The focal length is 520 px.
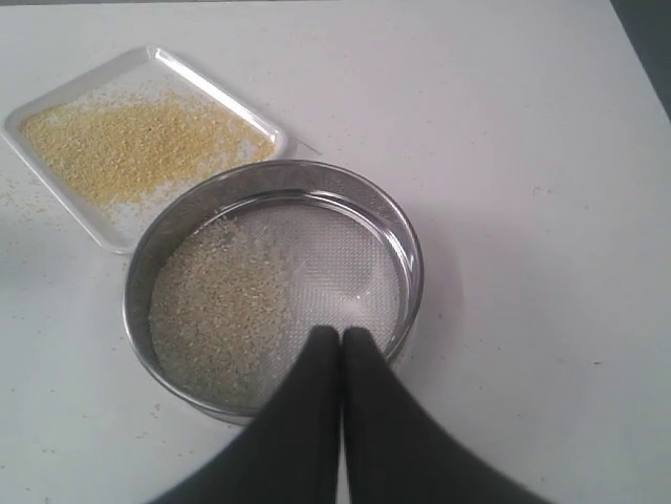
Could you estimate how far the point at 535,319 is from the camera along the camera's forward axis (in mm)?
389

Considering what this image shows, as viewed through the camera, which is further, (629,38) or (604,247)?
(629,38)

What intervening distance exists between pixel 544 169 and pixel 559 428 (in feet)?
0.77

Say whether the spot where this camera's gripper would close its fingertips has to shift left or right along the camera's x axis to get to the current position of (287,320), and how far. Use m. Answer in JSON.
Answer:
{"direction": "left", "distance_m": 0.035}

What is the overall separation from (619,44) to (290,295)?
48.2cm

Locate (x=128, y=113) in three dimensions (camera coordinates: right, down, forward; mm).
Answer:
(-206, -118, 520)

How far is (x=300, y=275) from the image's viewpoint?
0.41m

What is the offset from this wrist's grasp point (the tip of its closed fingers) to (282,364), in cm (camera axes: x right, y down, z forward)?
(-3.7, 6.2, 24.9)

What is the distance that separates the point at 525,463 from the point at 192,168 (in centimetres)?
35.6

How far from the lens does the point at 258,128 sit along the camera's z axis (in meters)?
0.51

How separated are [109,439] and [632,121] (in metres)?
0.54

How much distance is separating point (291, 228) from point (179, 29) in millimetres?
327

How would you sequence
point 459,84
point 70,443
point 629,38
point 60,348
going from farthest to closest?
point 629,38 > point 459,84 > point 60,348 > point 70,443

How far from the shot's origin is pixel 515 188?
0.47 meters

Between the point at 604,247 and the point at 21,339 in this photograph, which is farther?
the point at 604,247

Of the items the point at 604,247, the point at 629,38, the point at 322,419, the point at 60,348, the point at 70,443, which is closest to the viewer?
the point at 322,419

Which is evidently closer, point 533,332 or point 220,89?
point 533,332

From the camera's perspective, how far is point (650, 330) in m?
0.38

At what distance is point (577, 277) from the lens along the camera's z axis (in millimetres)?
410

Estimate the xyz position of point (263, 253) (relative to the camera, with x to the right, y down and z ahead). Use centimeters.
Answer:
(-5.9, 1.7, 42.5)

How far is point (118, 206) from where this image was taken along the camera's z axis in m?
0.45

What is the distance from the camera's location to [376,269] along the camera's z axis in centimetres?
41.5

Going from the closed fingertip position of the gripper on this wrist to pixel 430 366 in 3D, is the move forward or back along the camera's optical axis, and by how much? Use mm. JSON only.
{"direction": "forward", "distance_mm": 247}

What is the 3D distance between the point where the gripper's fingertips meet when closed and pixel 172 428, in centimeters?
26.6

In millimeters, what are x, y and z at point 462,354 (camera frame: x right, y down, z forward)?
(92, 87, 373)

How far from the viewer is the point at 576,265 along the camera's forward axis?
1.368ft

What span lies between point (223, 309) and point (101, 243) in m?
0.12
